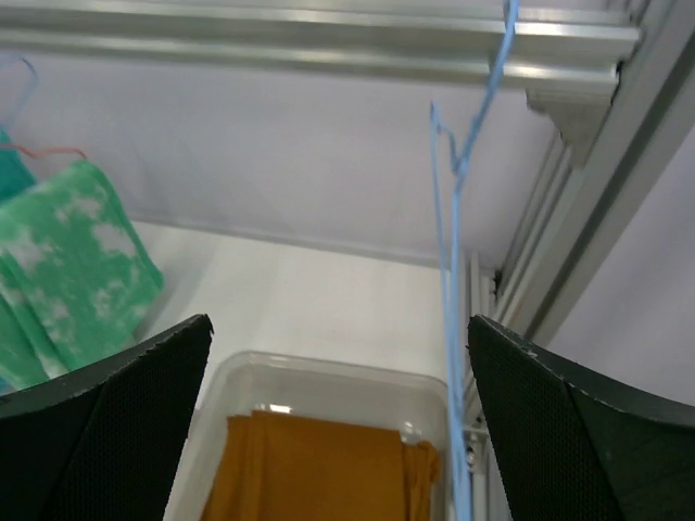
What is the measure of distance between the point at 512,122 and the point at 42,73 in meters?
0.730

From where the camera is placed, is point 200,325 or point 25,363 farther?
point 25,363

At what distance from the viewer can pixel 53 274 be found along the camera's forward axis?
47.5 centimetres

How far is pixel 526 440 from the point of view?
0.102 m

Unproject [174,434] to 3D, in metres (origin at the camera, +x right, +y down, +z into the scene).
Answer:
(-0.048, 0.047, 0.117)

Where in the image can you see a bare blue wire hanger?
(451,217)

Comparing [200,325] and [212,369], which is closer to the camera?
[200,325]

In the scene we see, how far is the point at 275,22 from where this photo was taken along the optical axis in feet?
0.706

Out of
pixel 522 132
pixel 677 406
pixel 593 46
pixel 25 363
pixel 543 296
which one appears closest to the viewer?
pixel 677 406

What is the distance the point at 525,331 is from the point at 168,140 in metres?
0.647

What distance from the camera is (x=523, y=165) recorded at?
62.0cm

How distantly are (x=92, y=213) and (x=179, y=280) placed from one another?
25.4 cm

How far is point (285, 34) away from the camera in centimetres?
22.0

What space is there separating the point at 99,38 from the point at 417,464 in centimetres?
50.4

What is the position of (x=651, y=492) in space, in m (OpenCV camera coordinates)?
(0.045, 0.034, 0.062)

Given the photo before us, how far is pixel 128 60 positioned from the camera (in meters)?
0.248

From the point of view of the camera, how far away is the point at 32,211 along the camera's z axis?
1.498ft

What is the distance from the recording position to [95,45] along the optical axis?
0.243 metres
